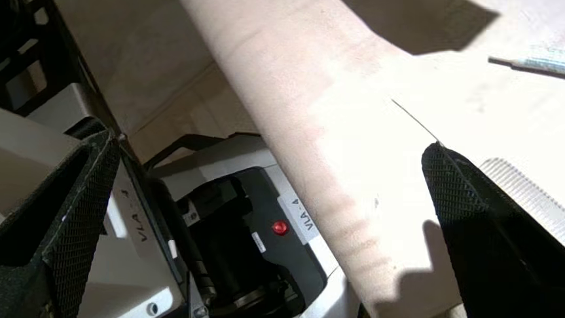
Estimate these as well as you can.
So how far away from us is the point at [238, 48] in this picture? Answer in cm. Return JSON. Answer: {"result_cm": 31.1}
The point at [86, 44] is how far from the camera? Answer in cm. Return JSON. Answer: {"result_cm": 135.5}
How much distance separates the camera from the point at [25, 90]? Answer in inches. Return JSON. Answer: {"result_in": 19.9}
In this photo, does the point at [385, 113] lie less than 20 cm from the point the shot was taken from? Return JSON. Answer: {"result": false}
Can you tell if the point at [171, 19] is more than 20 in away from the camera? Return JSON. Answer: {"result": true}
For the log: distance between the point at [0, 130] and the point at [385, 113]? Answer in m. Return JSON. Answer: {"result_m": 0.265}
